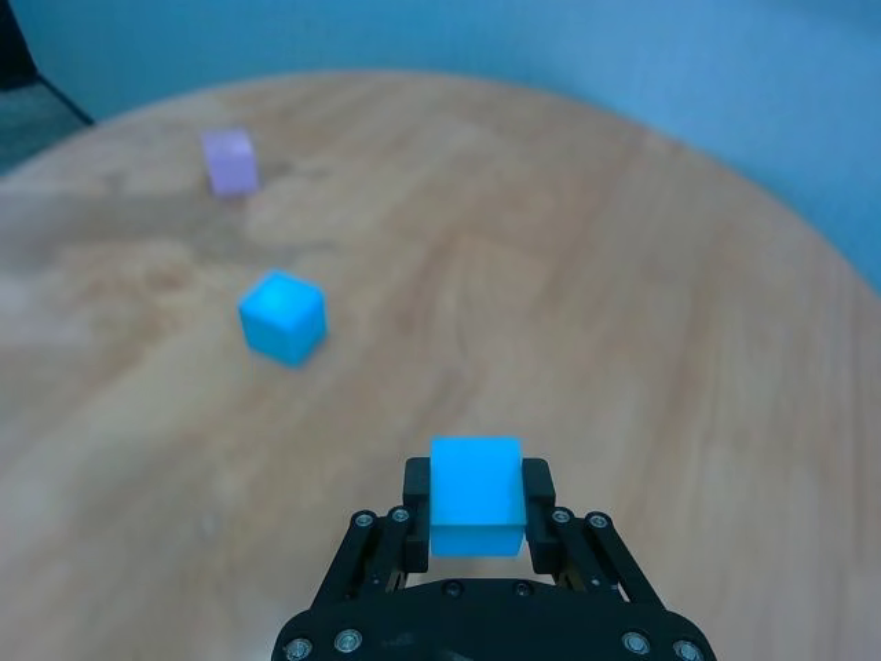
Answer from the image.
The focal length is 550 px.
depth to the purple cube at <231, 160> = 14 inches
